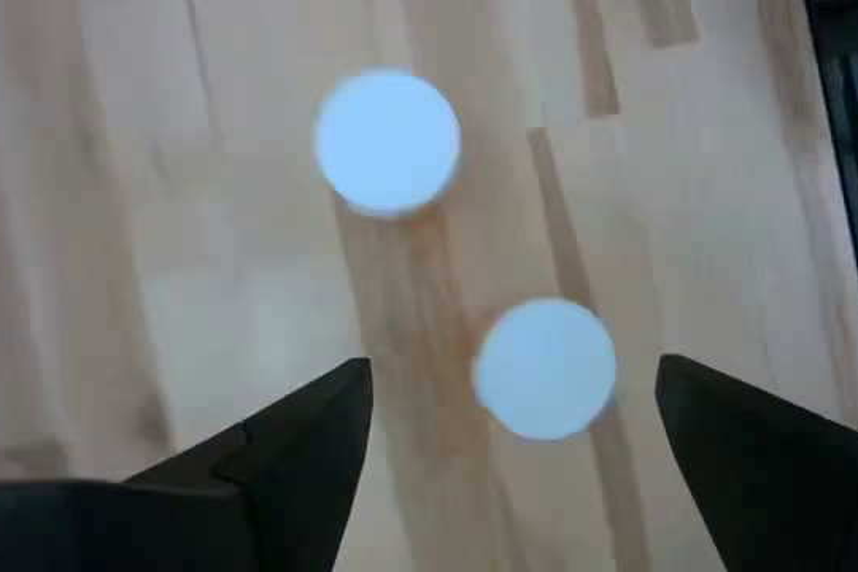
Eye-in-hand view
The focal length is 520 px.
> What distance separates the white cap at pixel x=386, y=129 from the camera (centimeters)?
That's 16.1 cm.
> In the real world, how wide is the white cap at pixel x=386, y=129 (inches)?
Around 1.8 in across.
